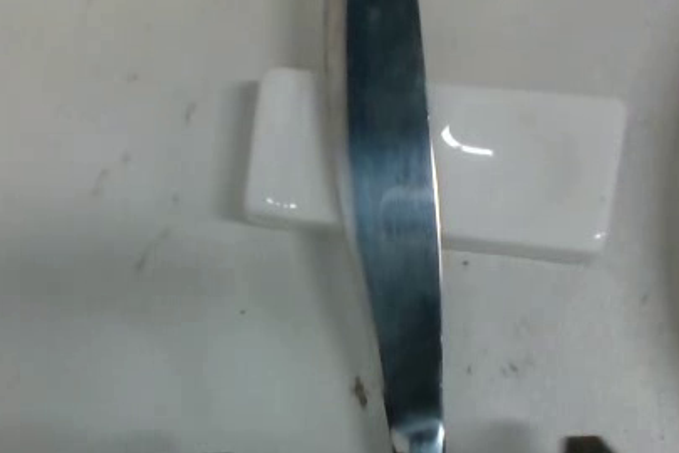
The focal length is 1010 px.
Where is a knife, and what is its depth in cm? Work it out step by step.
Position in the image: (396, 223)
Endpoints: (370, 315), (442, 308)
Size in the image = √((442 − 370)² + (315 − 308)²) = 72 px
Actual size ≈ 1.5 cm
Depth = focal length × actual size ÷ size in the image = 1010 × 1.5 ÷ 72 = 21.0 cm
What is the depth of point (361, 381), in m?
0.225
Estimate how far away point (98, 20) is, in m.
0.230
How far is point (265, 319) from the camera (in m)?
0.228
